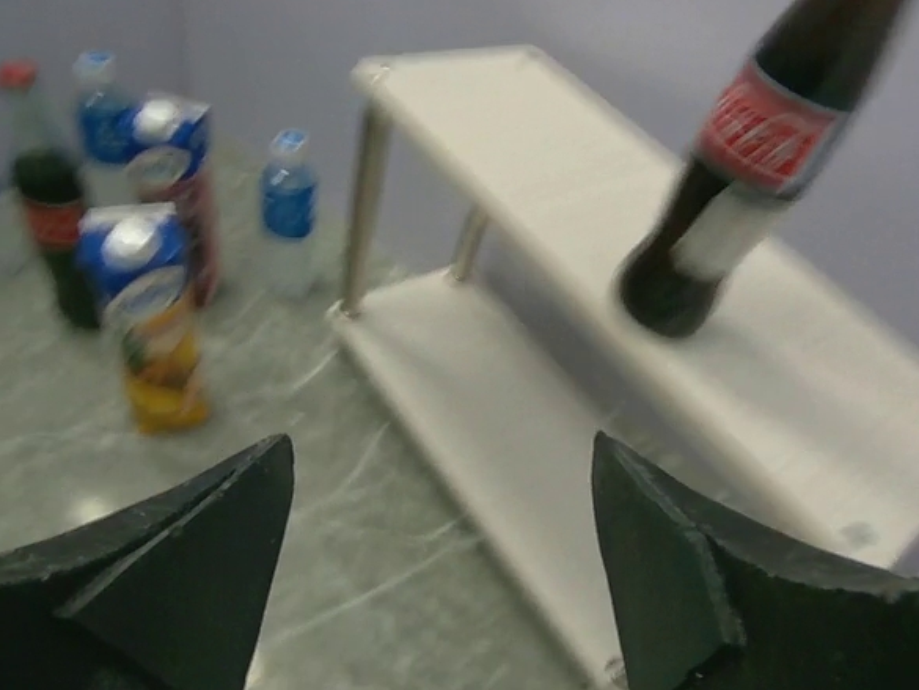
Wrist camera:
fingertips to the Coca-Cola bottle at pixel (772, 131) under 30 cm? yes
